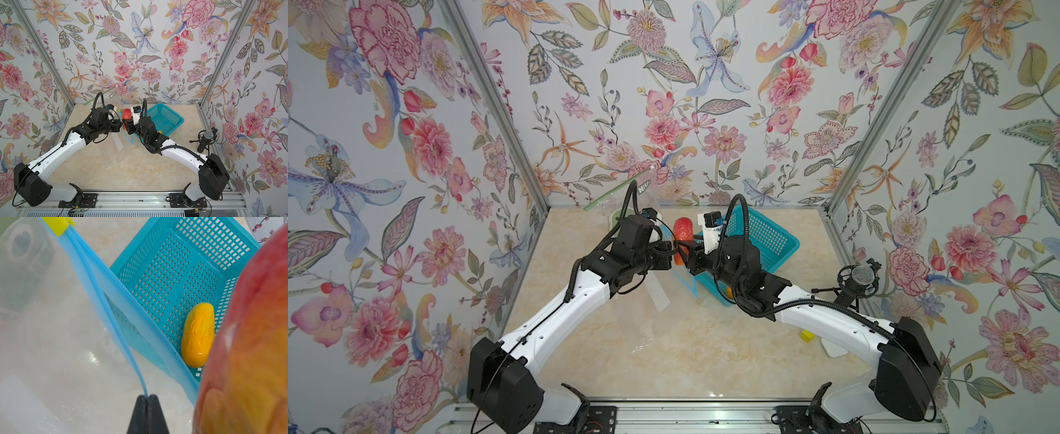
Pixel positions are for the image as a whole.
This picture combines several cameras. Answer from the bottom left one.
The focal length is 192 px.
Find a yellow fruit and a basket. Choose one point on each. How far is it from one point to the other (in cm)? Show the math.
Yellow fruit: pixel (198, 335), depth ≈ 34.9 cm
Basket: pixel (158, 270), depth ≈ 42.0 cm
Difference in the image plane ≈ 13.8 cm
Depth difference = 42.0 - 34.9 = 7.1 cm
Distance = √(difference in the image plane² + depth difference²) = √(13.8² + 7.1²) = 15.5 cm
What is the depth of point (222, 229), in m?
0.44
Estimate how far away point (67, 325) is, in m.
0.32
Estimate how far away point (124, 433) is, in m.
0.30
